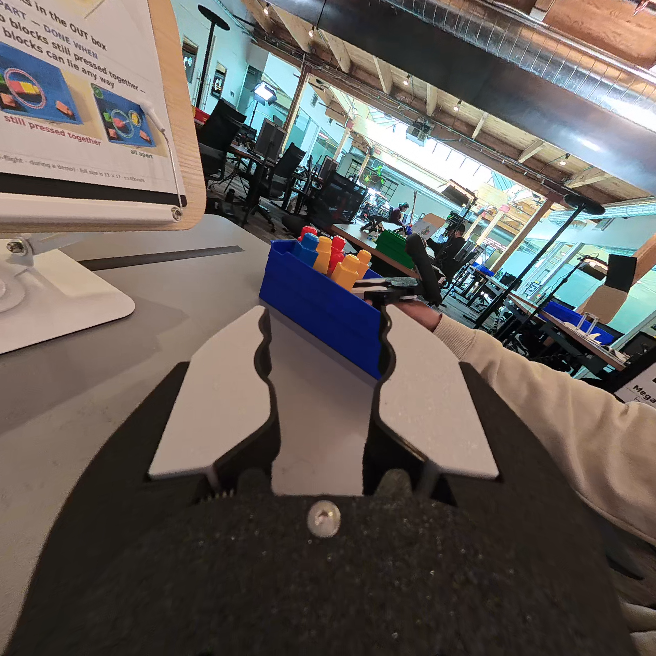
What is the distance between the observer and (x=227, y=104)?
2327 mm

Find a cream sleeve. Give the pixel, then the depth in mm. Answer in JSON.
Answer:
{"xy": [532, 408], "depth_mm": 410}

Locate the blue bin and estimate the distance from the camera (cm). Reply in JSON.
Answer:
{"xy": [319, 312], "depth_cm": 44.2}

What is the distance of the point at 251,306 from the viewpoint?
1.481 ft

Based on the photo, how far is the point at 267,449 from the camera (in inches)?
2.82

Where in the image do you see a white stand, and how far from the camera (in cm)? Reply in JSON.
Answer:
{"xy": [53, 301], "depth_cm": 27.4}

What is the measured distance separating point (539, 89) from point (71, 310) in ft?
14.92

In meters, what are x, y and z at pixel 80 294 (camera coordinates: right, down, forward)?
(-0.267, -0.036, 0.297)

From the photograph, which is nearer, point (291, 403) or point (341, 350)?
point (291, 403)

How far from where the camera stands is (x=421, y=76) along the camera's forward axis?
3.46 meters

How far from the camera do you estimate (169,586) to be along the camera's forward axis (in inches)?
1.63

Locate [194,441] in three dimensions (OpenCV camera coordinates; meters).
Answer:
(-0.032, 0.027, 0.066)

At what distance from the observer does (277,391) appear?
0.32 m

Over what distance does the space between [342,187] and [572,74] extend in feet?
7.81

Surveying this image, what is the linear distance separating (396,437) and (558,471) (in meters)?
0.04

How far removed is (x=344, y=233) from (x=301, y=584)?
184.5cm

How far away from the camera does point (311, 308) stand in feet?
1.47

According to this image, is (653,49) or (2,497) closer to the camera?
(2,497)

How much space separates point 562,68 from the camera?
257.9 cm

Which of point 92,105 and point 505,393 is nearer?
point 92,105

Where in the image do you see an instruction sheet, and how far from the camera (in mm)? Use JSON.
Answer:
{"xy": [71, 89], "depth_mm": 190}
